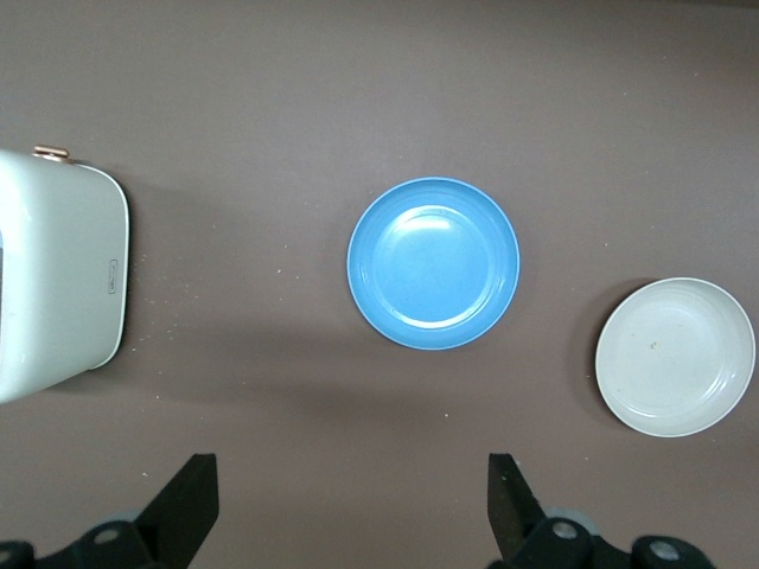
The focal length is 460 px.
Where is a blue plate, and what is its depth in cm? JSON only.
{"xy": [433, 251], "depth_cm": 53.8}
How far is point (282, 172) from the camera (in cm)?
53.0
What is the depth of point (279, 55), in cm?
51.4
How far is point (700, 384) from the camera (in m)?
0.569
